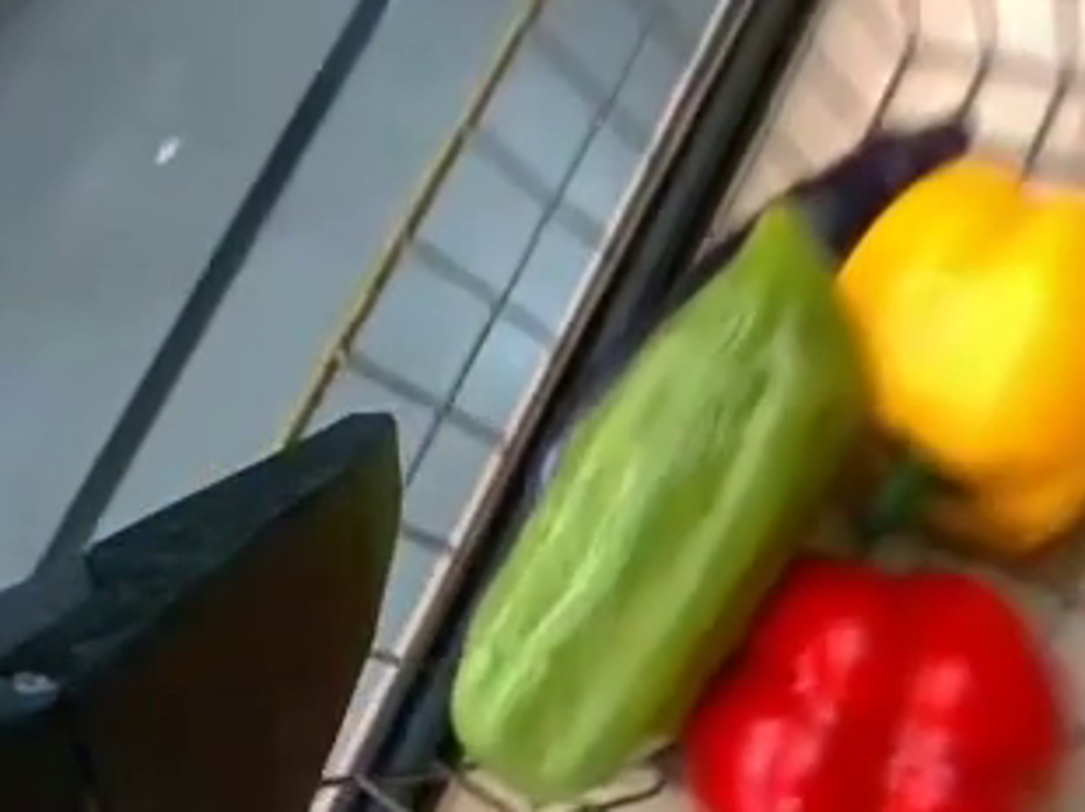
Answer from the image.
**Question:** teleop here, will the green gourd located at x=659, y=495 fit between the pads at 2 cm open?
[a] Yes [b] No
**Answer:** b

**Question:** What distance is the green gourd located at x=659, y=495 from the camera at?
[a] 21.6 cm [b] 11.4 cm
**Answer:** a

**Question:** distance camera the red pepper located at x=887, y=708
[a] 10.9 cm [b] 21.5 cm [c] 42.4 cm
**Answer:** b

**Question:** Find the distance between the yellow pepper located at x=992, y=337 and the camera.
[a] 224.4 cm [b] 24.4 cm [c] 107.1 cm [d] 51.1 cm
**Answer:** b

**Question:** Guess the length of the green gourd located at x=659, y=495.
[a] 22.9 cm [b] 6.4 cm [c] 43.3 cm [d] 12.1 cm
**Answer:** d

